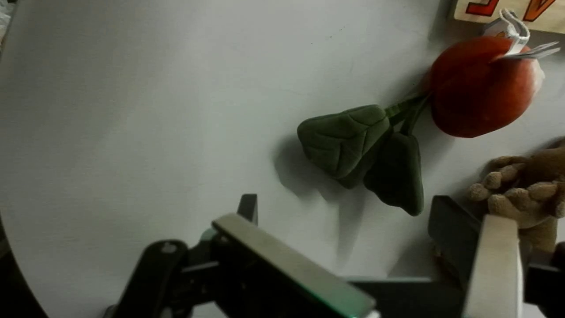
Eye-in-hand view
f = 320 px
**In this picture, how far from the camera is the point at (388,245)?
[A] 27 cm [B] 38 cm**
B

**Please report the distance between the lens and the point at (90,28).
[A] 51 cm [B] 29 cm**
B

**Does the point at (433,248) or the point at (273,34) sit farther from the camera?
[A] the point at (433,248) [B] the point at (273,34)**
A

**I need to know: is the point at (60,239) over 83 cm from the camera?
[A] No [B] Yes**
A

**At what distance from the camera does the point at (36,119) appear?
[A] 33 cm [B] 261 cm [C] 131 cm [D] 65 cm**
A

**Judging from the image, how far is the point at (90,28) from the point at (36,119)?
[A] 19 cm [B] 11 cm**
B

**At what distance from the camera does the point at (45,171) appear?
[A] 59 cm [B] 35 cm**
B

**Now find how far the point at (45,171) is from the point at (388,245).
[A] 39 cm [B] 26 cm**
A

